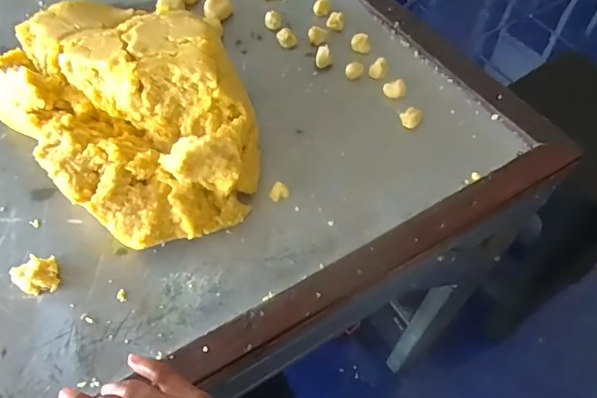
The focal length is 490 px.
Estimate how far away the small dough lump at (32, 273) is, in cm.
49.2
